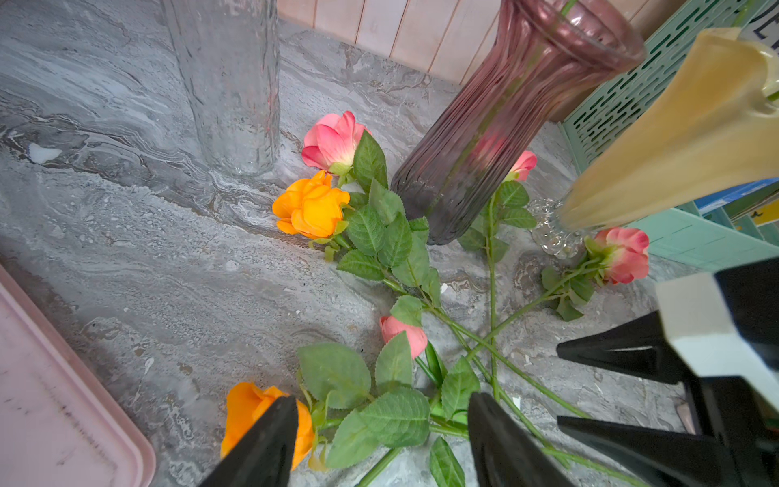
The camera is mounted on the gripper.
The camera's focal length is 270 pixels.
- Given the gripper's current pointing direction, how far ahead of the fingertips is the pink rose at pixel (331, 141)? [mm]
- around 239 mm
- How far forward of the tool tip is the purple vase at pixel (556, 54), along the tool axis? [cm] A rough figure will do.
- around 12 cm
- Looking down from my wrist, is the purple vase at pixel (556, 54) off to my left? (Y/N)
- N
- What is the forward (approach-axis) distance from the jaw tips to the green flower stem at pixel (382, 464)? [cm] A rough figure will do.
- around 5 cm
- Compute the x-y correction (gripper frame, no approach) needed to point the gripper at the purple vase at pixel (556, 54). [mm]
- 96 mm right and 110 mm up
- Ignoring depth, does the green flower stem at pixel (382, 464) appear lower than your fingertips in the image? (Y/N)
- Y
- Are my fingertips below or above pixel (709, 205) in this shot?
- below
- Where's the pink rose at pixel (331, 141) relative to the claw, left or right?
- left
